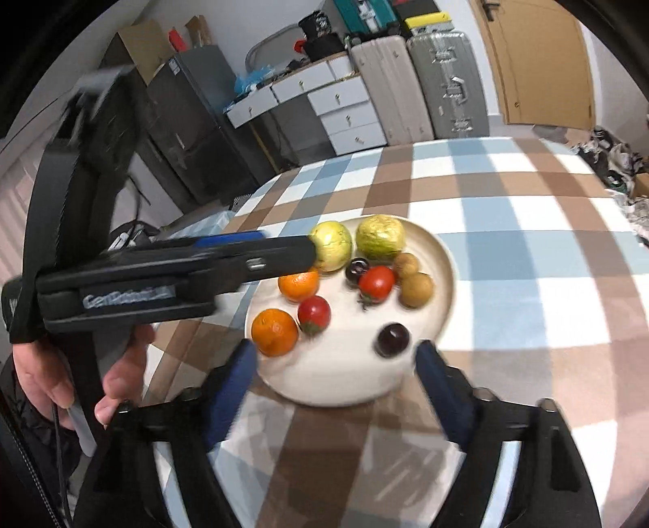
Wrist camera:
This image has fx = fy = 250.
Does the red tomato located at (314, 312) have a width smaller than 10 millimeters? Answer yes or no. no
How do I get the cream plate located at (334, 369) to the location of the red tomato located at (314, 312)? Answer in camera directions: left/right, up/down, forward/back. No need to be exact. 17 millimeters left, 46 millimeters up, 14 millimeters forward
